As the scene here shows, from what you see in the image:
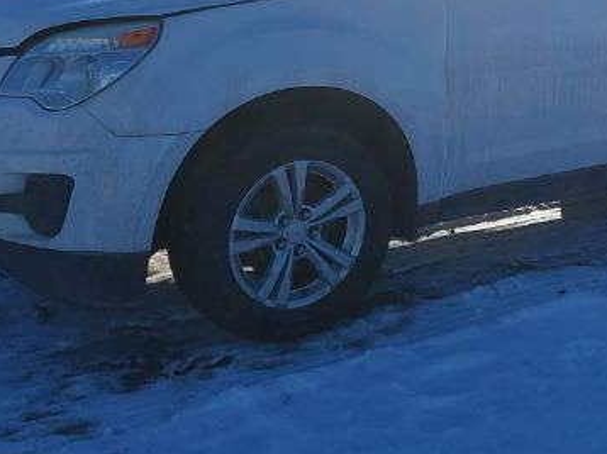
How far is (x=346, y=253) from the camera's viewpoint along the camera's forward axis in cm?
384

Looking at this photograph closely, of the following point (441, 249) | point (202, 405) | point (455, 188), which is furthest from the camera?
point (441, 249)

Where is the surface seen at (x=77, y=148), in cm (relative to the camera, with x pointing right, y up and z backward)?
(-70, 25, -344)

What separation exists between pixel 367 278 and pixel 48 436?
1209 millimetres

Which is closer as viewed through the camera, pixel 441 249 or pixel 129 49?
pixel 129 49

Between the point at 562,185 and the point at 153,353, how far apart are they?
172 centimetres

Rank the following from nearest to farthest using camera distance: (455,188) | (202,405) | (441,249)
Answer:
1. (202,405)
2. (455,188)
3. (441,249)

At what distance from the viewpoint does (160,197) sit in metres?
3.53

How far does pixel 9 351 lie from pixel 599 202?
2965 mm

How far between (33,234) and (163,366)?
0.62m

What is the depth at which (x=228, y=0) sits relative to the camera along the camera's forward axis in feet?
11.7

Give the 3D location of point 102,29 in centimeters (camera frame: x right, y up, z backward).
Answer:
(-64, 64, -347)

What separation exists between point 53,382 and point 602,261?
7.47ft

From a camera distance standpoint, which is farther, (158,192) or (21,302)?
(21,302)

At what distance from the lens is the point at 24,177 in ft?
11.5

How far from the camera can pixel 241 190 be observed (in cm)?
357

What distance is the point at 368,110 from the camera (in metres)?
3.80

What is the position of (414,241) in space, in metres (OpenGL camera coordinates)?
(0.47, -0.06, -4.48)

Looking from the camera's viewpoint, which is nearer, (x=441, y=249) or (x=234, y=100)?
(x=234, y=100)

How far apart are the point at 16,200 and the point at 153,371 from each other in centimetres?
72

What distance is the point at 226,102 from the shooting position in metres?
3.51

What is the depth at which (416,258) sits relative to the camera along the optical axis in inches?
184

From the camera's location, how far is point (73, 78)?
137 inches
